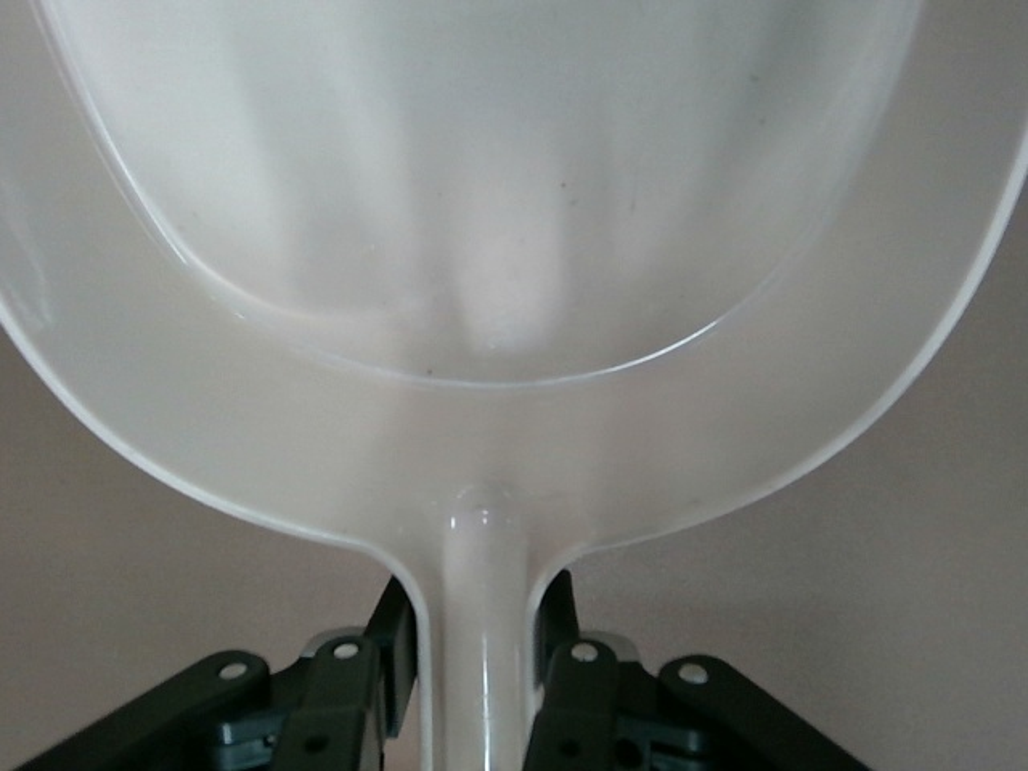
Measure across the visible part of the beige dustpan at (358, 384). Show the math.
True span ≈ 17.6 cm
Opposite edges: (48, 384), (906, 384)
Span in pixels = 906 − 48 = 858 px
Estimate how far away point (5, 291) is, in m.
0.129
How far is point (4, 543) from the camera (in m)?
0.217
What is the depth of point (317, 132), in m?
0.157
